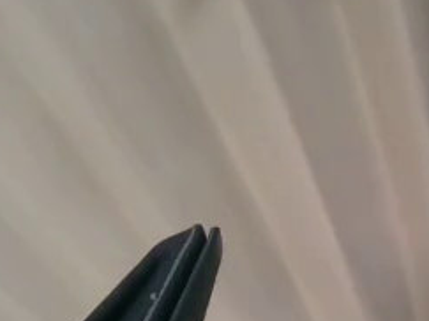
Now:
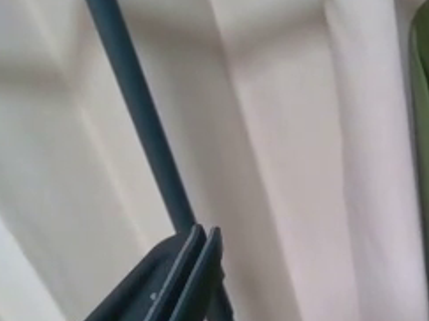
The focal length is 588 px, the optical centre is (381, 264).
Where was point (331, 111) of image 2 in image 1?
out of view
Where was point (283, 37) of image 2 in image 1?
out of view
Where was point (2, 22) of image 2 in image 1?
out of view
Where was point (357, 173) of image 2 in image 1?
out of view
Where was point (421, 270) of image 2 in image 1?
out of view
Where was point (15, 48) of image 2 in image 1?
out of view
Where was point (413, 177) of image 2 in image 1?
out of view
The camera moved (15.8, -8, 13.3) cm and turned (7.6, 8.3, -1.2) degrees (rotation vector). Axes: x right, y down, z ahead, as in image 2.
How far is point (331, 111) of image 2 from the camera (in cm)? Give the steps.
In image 1: out of view, so can't triangulate
Depth ~ 65.0 cm
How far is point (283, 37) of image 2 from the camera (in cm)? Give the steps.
In image 1: out of view, so can't triangulate
Depth ~ 60.4 cm
